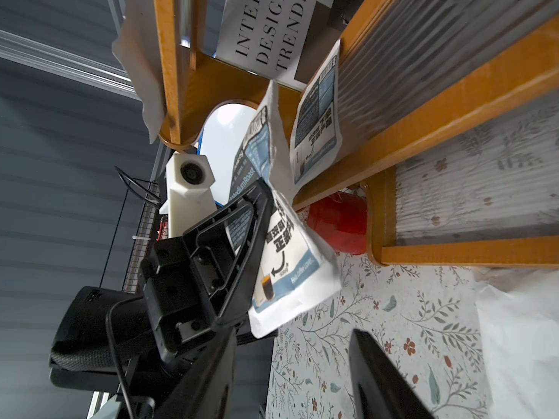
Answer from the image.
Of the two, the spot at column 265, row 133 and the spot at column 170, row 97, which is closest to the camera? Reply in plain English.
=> In the depth comparison of the spot at column 265, row 133 and the spot at column 170, row 97, the closer one is the spot at column 265, row 133.
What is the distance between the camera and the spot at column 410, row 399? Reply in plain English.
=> The distance from the camera to the spot at column 410, row 399 is 66 millimetres.
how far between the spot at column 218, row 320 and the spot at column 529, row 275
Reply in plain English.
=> The 3D distance between the spot at column 218, row 320 and the spot at column 529, row 275 comes to 234 millimetres.
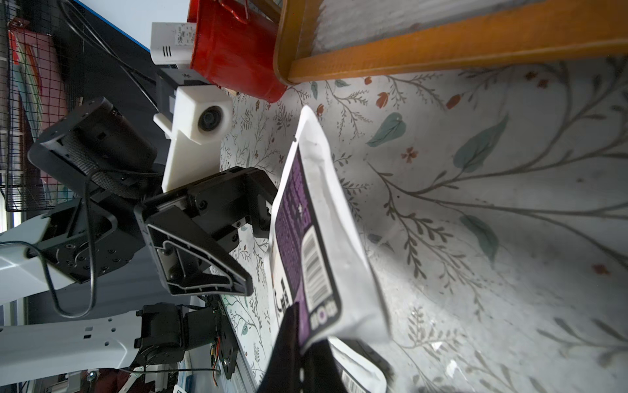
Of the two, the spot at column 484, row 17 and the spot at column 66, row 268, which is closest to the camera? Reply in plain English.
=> In the depth comparison of the spot at column 484, row 17 and the spot at column 66, row 268, the closer one is the spot at column 484, row 17.
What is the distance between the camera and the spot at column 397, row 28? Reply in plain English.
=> The distance from the camera to the spot at column 397, row 28 is 165 millimetres.
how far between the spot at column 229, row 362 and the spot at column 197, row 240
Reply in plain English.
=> The 3D distance between the spot at column 229, row 362 and the spot at column 197, row 240 comes to 365 millimetres.
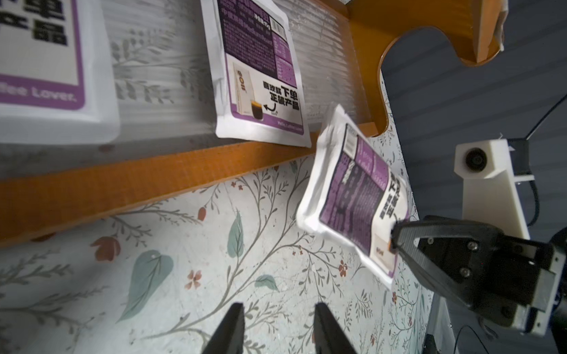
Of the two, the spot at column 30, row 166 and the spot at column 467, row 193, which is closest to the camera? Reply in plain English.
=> In the depth comparison of the spot at column 30, row 166 and the spot at column 467, row 193, the closer one is the spot at column 30, row 166.
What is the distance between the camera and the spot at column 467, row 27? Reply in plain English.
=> The distance from the camera to the spot at column 467, row 27 is 286 millimetres.
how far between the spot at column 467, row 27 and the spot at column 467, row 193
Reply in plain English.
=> The 3D distance between the spot at column 467, row 27 and the spot at column 467, row 193 comes to 203 millimetres.
